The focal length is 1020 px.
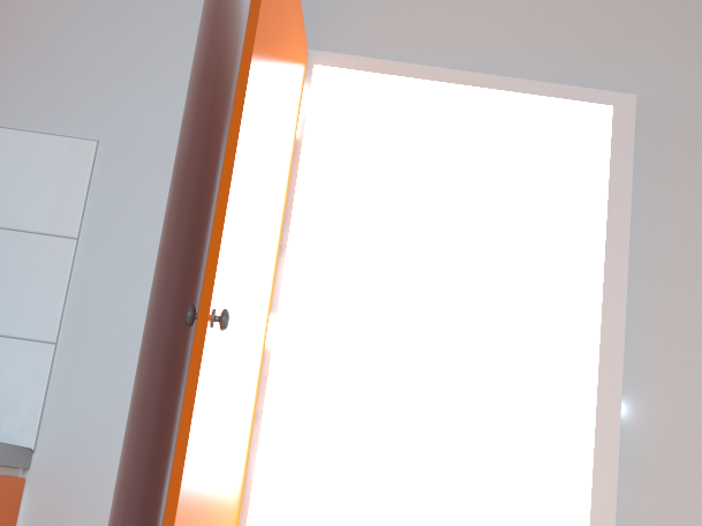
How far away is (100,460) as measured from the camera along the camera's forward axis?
171cm

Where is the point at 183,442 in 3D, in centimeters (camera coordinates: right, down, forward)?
(-28, 30, 171)

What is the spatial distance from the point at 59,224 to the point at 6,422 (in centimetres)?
35

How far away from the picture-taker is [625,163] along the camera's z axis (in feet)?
9.33

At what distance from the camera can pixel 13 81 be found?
1846mm

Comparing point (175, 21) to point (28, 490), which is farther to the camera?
point (175, 21)

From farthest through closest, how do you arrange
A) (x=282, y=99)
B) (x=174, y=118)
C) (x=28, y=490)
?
(x=282, y=99) > (x=174, y=118) > (x=28, y=490)

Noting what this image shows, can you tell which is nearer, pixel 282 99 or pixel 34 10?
pixel 34 10

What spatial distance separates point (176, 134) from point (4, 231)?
35cm

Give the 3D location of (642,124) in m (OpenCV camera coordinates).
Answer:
(0.82, -0.39, 2.91)

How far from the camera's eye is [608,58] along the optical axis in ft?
9.66

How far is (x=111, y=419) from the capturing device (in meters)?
1.73

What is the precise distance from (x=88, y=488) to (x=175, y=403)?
0.74 m

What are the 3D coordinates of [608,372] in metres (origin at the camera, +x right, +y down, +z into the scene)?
(0.67, 0.28, 2.71)

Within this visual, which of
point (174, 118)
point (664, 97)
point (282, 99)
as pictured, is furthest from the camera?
point (664, 97)

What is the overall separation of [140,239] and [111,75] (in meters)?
0.32

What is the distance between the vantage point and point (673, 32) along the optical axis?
9.76 feet

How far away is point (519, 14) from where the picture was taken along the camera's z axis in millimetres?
2956

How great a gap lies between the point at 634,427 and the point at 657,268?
0.43m

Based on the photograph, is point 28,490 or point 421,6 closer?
point 28,490

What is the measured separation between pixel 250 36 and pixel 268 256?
0.72m

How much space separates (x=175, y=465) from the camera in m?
1.70

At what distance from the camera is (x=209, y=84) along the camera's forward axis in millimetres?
2181
